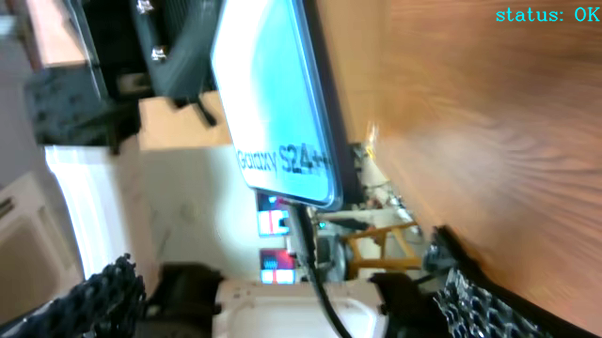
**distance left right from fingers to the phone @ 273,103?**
Left by 0.3 inches.

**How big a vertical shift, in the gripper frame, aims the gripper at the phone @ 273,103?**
Up by 2.0 inches.

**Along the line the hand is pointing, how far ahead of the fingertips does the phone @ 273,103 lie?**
0.8 inches.

